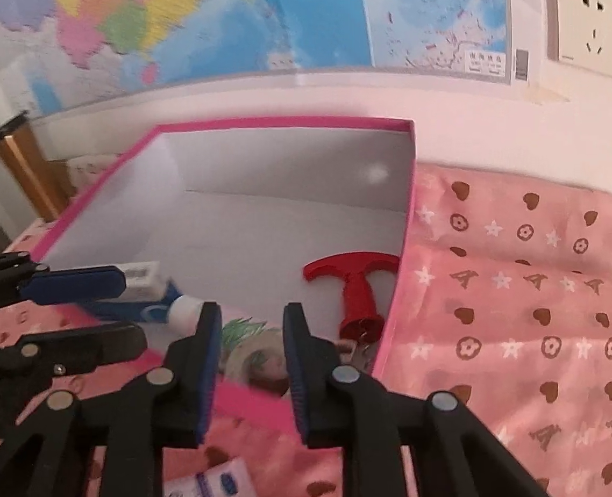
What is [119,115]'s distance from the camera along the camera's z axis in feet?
1.33

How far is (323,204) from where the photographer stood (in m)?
0.36

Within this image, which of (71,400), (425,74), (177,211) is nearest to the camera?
(71,400)

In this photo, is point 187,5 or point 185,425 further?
point 187,5

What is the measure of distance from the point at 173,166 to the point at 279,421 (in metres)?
0.34

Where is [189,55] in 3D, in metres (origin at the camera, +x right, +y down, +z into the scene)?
(-0.124, -0.218, 0.309)

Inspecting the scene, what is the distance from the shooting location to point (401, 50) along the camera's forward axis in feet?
0.81

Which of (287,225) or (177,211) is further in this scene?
(177,211)

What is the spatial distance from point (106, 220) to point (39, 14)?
1.316 feet

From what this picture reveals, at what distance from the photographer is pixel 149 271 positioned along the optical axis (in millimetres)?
247

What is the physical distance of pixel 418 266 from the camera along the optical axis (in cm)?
29.4

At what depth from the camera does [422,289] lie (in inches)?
10.96

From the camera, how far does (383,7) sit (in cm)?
22.2

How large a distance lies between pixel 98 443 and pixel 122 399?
0.01m

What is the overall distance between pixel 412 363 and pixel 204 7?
1.244ft

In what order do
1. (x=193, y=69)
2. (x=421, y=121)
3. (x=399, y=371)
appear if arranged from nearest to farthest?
1. (x=399, y=371)
2. (x=421, y=121)
3. (x=193, y=69)

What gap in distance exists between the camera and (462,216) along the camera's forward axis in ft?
1.01

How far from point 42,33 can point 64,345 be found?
556 mm

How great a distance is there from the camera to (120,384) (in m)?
0.24

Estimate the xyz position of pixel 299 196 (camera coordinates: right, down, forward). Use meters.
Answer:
(-0.007, -0.057, 0.367)

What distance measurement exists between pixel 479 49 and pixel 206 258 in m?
0.34

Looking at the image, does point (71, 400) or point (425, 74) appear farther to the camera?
point (425, 74)

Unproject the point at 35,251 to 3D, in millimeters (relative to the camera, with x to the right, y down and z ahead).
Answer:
(-238, 6, 222)
